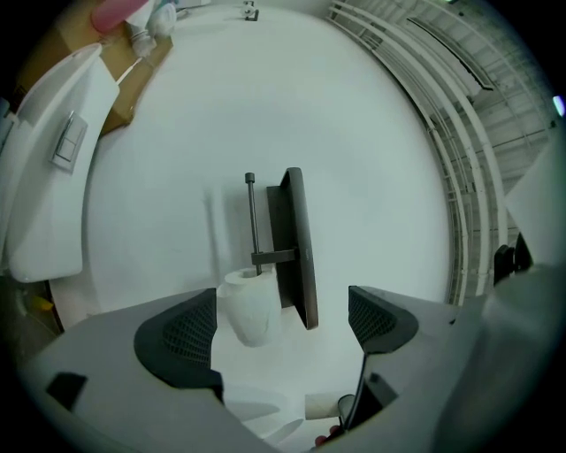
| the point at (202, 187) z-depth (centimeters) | 26.8 |
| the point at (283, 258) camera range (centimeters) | 20.6 |
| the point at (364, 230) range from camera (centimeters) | 35.9 |
